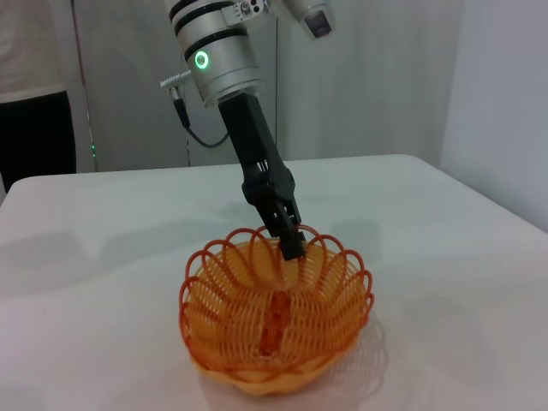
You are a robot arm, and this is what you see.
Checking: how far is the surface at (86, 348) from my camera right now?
approximately 386 millimeters
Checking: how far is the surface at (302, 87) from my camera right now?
approximately 1463 millimeters
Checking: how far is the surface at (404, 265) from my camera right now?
approximately 522 millimeters
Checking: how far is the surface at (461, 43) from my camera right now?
approximately 774 millimeters
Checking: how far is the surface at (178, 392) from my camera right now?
approximately 350 millimeters
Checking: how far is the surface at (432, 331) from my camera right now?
approximately 424 millimeters
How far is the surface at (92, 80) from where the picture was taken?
approximately 1566 millimeters
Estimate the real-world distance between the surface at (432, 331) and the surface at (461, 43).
approximately 511 millimeters
